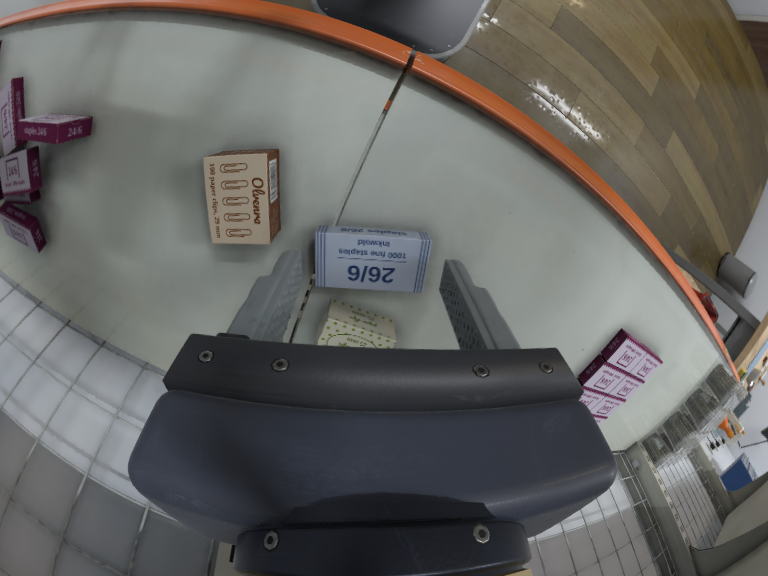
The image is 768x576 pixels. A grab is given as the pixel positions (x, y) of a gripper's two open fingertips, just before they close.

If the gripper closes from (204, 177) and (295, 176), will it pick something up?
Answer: Yes

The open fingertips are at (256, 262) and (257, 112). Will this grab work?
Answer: Yes

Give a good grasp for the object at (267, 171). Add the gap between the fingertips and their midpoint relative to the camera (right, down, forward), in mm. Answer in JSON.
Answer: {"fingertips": [[203, 194], [298, 192]], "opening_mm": 59, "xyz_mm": [-76, -54, 152]}

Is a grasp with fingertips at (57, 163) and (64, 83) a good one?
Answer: Yes

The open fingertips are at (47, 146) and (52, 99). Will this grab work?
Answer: Yes

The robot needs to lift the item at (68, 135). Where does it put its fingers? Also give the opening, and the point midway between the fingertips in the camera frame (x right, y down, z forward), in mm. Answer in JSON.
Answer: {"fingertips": [[60, 148], [64, 100]], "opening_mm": 37, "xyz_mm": [-229, -116, 102]}

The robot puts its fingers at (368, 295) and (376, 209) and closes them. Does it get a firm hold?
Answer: Yes

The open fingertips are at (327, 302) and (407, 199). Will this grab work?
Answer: No

